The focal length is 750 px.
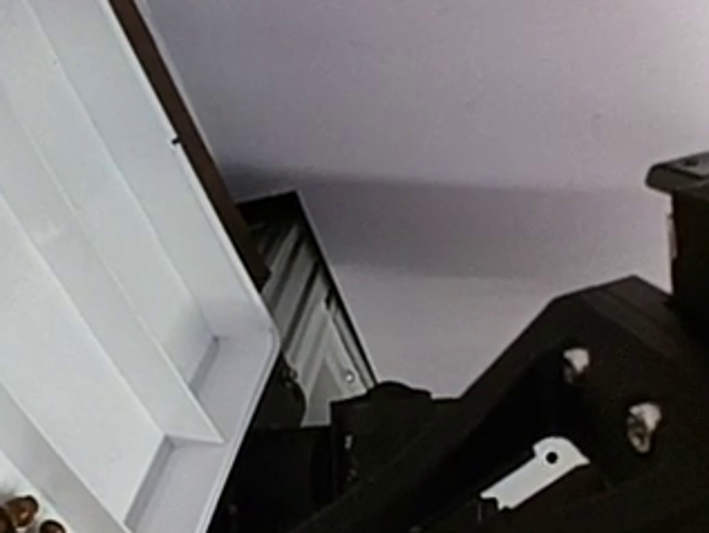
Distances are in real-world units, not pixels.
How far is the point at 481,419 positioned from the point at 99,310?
0.254 metres

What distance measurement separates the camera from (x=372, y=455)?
13.93 inches

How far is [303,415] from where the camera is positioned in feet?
1.671

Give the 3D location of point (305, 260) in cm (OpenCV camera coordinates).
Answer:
(-3.7, -0.4, 57.0)

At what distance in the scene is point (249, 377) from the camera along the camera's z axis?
0.408 m

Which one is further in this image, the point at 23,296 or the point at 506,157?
the point at 506,157

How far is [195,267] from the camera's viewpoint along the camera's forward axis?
1.326 feet

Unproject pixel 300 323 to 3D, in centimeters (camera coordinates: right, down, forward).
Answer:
(-3.9, 4.2, 54.9)

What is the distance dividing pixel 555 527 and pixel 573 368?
36mm

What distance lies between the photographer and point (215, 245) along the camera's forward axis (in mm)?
393

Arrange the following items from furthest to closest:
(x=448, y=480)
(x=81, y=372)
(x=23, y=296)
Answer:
(x=81, y=372) → (x=23, y=296) → (x=448, y=480)

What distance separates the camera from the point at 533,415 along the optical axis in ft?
0.410

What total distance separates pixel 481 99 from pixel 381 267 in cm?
16.3

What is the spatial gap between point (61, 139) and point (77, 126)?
1.6 cm

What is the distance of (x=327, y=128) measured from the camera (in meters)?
0.523

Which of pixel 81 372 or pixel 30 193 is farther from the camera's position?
pixel 81 372

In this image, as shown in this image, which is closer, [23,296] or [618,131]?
[23,296]

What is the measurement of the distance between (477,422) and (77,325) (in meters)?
0.254

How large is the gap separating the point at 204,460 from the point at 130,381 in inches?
2.13

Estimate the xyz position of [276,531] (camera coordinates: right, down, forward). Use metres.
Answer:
(-0.042, 0.143, 0.388)

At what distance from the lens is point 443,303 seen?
0.597 metres

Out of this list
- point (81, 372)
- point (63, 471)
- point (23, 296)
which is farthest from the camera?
point (81, 372)

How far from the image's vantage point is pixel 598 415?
11.3 cm
